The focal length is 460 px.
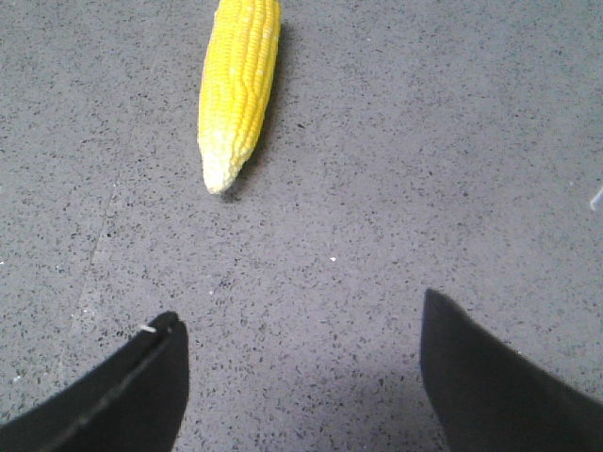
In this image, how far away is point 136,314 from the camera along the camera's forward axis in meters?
0.27

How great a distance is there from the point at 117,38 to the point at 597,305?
0.41 m

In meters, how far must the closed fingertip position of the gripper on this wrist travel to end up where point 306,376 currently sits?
0.14

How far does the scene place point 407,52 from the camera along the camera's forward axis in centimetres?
39.0

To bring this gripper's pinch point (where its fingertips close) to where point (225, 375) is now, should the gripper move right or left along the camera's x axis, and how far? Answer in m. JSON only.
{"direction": "left", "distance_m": 0.042}

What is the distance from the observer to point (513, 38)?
0.40 m

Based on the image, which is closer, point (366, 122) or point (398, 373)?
point (398, 373)

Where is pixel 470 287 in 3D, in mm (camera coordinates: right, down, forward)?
(103, 43, 278)

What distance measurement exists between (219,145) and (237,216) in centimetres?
4.7

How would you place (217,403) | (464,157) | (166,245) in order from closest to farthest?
(217,403) < (166,245) < (464,157)

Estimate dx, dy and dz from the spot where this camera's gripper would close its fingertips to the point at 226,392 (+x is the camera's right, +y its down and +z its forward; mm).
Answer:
(-41, 62, 130)

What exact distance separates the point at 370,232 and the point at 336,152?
6.9cm

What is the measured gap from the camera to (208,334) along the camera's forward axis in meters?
0.26

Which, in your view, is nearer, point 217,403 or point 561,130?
point 217,403

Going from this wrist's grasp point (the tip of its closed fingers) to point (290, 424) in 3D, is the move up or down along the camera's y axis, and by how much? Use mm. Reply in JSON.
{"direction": "down", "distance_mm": 75}

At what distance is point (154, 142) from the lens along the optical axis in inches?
13.27

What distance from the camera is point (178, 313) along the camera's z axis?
10.65 inches

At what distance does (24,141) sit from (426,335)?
12.93 inches

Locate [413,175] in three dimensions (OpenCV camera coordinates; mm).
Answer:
(79, -27, 322)

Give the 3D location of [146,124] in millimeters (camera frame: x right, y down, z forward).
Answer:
(-113, -67, 346)

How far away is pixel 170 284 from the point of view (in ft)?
0.91

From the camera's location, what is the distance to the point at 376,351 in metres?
0.26

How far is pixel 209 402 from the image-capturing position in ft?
0.80

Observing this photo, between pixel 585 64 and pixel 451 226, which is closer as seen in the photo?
pixel 451 226

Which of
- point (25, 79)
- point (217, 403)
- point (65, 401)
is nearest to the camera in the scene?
point (65, 401)

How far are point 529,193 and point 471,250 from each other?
0.06m

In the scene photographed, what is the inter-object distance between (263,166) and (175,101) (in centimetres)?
9.4
